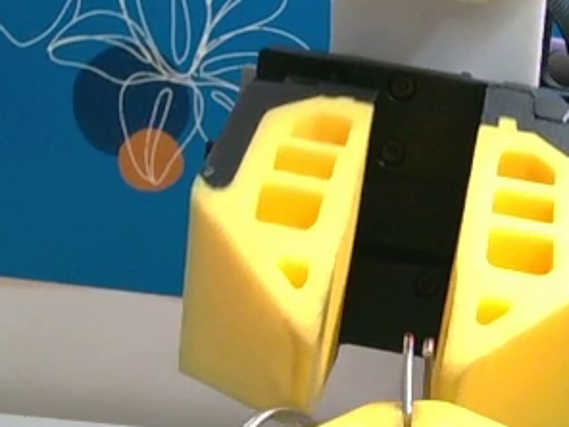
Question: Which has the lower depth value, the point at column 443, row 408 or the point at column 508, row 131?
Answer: The point at column 443, row 408.

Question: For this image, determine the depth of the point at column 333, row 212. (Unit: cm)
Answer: 13 centimetres.

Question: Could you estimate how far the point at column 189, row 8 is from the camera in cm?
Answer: 71 centimetres.

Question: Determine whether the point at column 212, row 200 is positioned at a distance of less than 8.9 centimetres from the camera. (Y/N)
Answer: N.

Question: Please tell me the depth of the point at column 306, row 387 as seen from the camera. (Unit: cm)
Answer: 10 centimetres.

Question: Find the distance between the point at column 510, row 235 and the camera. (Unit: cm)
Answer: 12 centimetres.

